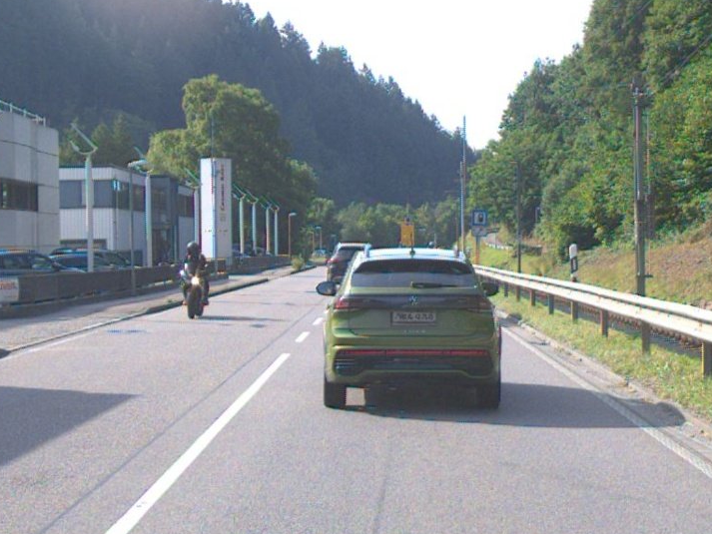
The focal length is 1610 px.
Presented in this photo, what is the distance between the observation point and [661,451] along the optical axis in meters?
12.4

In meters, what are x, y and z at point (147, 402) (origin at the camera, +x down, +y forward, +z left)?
(1.29, 16.22, 2.08)

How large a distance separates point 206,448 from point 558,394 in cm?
571

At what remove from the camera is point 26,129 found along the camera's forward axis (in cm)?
6969

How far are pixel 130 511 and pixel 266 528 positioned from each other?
0.96 meters

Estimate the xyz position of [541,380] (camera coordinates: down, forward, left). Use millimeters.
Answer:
(1285, 19094, -2209)

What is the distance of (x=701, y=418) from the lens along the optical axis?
1406 cm

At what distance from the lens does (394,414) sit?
49.7 feet

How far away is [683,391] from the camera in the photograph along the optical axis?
1579 cm

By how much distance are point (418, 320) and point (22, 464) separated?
4.22m

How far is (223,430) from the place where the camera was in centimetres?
1378

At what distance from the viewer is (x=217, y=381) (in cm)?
1878

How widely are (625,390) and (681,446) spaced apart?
4976 mm

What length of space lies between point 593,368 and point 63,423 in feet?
28.2

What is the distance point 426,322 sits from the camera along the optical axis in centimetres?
1461

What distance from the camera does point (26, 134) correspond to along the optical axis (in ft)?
228

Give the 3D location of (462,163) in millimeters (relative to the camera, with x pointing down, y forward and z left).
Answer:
(-4256, 69217, -4586)
